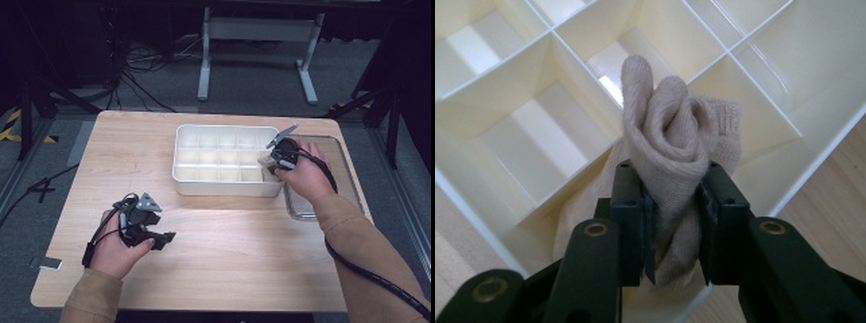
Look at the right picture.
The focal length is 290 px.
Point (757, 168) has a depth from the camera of 15.8cm.
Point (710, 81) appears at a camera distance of 17.2cm.
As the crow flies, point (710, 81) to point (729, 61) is 2.1cm.
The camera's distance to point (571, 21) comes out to 13.5cm.
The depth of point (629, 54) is 18.7cm.
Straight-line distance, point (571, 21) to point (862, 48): 15.4cm.
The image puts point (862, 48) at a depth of 16.1cm.
